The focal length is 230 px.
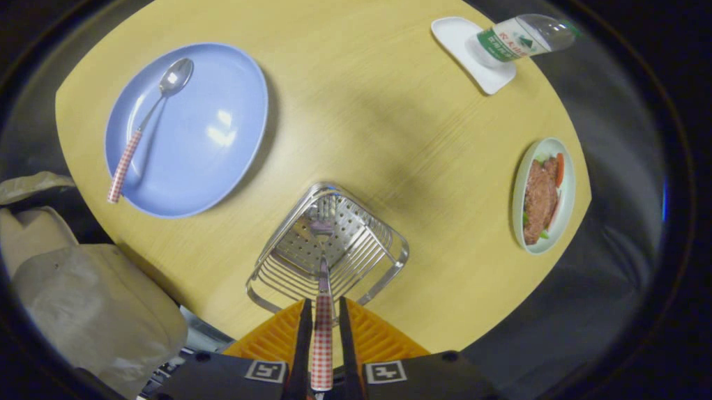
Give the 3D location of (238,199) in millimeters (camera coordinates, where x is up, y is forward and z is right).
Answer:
(2, 220, -123)

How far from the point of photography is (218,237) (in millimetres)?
222

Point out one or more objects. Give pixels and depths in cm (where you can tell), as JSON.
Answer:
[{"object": "wooden bench", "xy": [372, 112], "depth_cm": 22.6}, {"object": "wire cutlery holder", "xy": [330, 249]}, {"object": "fork", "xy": [322, 329]}, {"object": "blue plate", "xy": [213, 133], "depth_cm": 19.1}, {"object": "spoon", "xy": [176, 77], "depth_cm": 15.5}]

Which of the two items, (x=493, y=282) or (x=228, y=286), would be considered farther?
(x=493, y=282)

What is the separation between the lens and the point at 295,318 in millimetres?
110

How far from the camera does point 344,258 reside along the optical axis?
0.809 ft

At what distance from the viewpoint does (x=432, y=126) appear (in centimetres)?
23.9

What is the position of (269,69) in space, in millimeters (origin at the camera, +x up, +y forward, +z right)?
(166, 196, -89)

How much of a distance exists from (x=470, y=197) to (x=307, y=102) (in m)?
0.229

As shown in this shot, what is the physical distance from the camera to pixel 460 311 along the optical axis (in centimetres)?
31.9

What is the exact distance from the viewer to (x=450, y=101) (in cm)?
23.4

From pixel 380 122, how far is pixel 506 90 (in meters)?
0.218

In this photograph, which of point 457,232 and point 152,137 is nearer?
point 152,137

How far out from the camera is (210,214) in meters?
0.215

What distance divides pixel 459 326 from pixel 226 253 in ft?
1.365

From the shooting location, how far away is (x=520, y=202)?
0.792ft

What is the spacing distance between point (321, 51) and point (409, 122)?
135 mm

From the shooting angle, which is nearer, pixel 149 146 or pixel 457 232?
pixel 149 146
